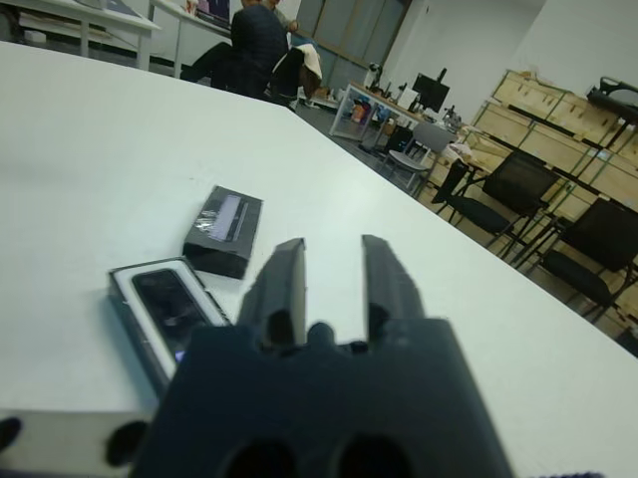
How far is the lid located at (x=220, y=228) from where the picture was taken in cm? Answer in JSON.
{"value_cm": 25.5}

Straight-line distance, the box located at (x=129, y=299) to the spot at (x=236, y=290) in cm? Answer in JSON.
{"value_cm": 7.8}

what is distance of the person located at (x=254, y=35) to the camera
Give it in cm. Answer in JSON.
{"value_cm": 168.6}

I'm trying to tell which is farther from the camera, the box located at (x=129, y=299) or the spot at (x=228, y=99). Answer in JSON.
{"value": "spot at (x=228, y=99)"}

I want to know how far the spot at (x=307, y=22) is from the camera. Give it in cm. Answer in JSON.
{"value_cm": 362.6}

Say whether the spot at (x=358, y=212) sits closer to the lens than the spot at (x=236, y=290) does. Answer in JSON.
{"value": false}

